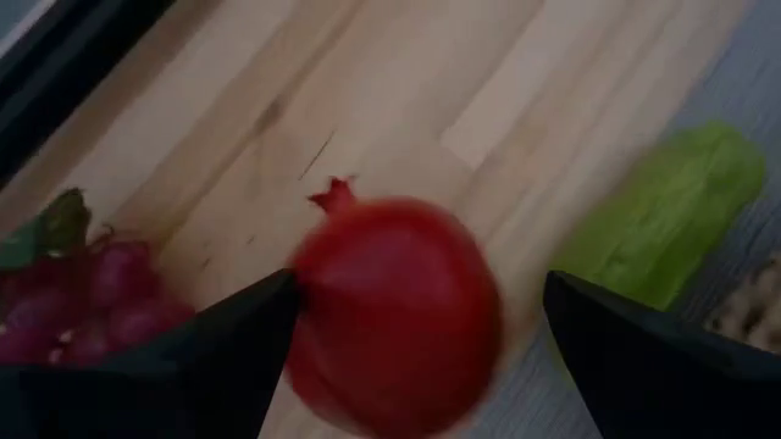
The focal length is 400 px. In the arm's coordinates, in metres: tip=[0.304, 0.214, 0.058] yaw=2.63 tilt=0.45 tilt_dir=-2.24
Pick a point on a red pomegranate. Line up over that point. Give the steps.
Red pomegranate: pixel (397, 310)
Where the gripper would land: (429, 292)
Offset right in the picture ≈ -0.010 m
Offset up in the picture ≈ -0.005 m
Picture right, in the arm's axes = (cos(yaw), sin(yaw)) = (cos(2.63), sin(2.63)) = (-0.872, 0.490)
Picture up, in the arm's axes = (-sin(yaw), cos(yaw)) = (-0.490, -0.872)
Move = offset right × picture right + offset up × picture up = -0.010 × (-0.872, 0.490) + (-0.005) × (-0.490, -0.872) = (0.011, -0.001) m
Goal = tip + move = (0.304, 0.214) + (0.011, -0.001) = (0.315, 0.213) m
Length of the move = √(0.011² + (-0.001)²) = 0.011 m
Lined up to begin with (within 0.02 m)? 0.011 < 0.02, so yes
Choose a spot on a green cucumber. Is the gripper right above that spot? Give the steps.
Green cucumber: pixel (666, 220)
Where the gripper would land: (429, 292)
Offset right in the picture ≈ 0.100 m
Offset up in the picture ≈ 0.024 m
Picture right, in the arm's axes = (cos(yaw), sin(yaw)) = (cos(2.63), sin(2.63)) = (-0.872, 0.490)
Picture up, in the arm's axes = (-sin(yaw), cos(yaw)) = (-0.490, -0.872)
Move = offset right × picture right + offset up × picture up = 0.100 × (-0.872, 0.490) + 0.024 × (-0.490, -0.872) = (-0.099, 0.028) m
Goal = tip + move = (0.304, 0.214) + (-0.099, 0.028) = (0.205, 0.242) m
Length of the move = √((-0.099)² + 0.028²) = 0.103 m
Lined up (within 0.02 m)? 0.103 ≥ 0.02, so no
